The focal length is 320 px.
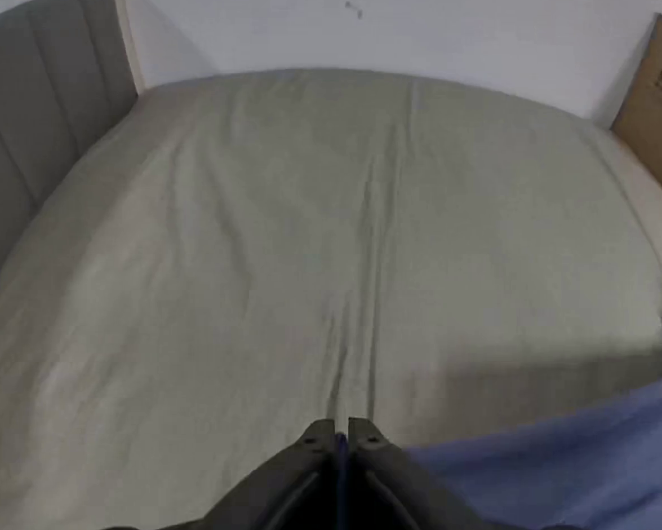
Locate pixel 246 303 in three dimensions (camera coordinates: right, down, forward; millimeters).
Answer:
(-84, 37, 308)

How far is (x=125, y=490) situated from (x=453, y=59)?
1.059 meters

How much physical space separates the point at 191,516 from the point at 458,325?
29.5 cm

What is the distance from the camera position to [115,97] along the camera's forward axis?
0.598m

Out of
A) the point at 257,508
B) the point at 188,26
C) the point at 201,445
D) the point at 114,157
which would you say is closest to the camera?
the point at 257,508

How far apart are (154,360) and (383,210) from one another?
0.316 meters

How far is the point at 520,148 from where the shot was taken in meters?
0.564

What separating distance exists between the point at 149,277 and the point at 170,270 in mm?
27

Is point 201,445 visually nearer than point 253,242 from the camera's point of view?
Yes

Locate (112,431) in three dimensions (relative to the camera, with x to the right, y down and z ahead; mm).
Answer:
(-197, 144, 218)

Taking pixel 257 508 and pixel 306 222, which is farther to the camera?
pixel 306 222

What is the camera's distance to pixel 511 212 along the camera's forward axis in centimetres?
41.8

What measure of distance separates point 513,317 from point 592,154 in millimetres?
672

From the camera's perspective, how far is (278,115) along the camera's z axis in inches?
23.11

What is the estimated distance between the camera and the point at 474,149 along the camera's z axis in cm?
53.2

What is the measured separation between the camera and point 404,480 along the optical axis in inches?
2.54

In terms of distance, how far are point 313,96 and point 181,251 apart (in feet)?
1.607

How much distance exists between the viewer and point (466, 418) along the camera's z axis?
0.777 feet

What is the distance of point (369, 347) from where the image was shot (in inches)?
11.06

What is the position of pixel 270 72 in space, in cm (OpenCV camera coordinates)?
(-17.0, -54.2, 79.3)

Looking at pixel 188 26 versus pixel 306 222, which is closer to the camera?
pixel 306 222

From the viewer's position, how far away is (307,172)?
1.489 ft

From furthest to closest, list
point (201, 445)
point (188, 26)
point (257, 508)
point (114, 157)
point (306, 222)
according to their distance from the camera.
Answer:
point (188, 26)
point (114, 157)
point (306, 222)
point (201, 445)
point (257, 508)
